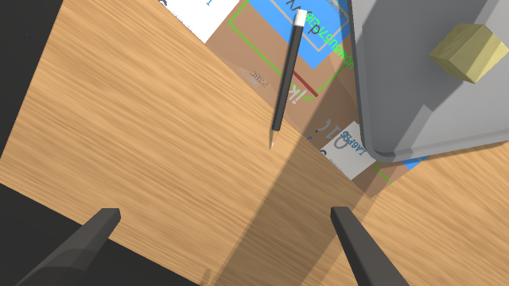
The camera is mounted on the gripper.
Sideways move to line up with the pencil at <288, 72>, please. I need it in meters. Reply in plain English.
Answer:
With respect to the gripper tips, the lateral displacement of the pencil at <288, 72> is 0.046 m to the right.
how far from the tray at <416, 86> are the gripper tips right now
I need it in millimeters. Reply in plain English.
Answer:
From the fingertips, the distance to the tray at <416, 86> comes to 273 mm.
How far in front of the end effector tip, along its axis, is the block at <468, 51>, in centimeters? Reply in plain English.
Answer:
The along-axis distance from the fingertips to the block at <468, 51> works out to 16.6 cm.
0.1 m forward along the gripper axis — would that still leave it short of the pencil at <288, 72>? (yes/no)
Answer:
Yes.
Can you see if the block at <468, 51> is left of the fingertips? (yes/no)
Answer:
No.
